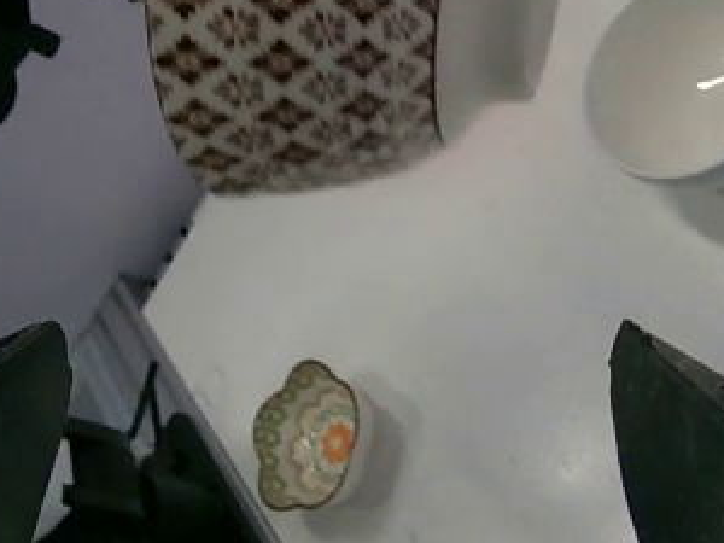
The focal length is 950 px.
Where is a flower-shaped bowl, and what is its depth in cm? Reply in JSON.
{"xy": [307, 435], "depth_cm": 64.7}
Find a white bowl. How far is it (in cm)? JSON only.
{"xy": [696, 73], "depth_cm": 50.6}
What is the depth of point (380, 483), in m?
0.610
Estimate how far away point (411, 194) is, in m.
0.673
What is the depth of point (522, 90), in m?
0.195
